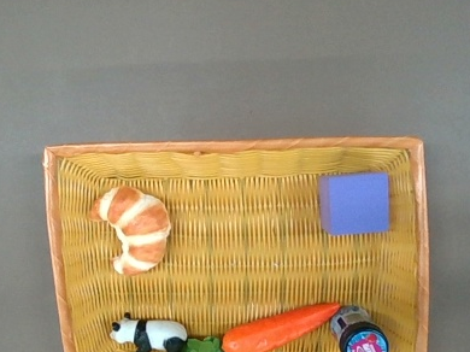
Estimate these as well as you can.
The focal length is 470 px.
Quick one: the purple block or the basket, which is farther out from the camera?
The basket.
